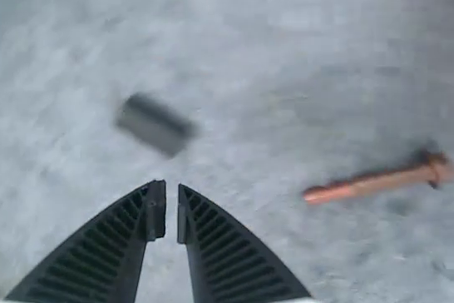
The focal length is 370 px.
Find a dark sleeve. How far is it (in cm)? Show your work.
Location: (155, 125)
Endpoints: (122, 104), (187, 143)
Span in the image = sqrt((187 - 122)^2 + (143 - 104)^2) = 76 px
Actual span ≈ 4.0 cm
Distance = focal length * actual span / span in the image = 370 * 4.0 / 76 = 19.5 cm
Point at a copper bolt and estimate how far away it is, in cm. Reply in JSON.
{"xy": [380, 181], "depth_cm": 20.5}
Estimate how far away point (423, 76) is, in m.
0.190
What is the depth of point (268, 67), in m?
0.187
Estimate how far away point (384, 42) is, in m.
0.183
